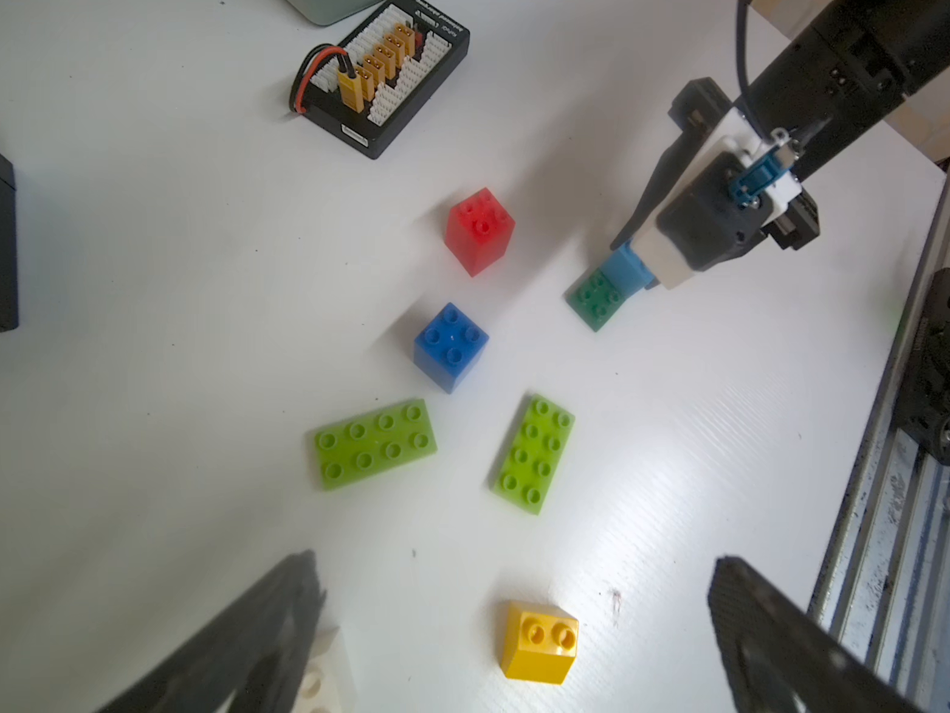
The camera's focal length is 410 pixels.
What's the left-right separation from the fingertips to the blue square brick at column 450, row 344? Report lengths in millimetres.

left by 37

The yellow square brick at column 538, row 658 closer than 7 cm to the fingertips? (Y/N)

N.

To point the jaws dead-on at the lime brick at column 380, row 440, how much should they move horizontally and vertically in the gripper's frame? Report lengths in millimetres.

left by 76; down by 62

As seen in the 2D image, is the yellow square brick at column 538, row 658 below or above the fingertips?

Below.

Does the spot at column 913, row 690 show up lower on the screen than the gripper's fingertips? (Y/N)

Y.

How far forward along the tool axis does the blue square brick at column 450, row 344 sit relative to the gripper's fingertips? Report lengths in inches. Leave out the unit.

5.7

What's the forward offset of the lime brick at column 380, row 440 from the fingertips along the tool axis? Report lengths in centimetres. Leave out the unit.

12.1

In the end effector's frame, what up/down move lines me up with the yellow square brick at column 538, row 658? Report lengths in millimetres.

down by 135

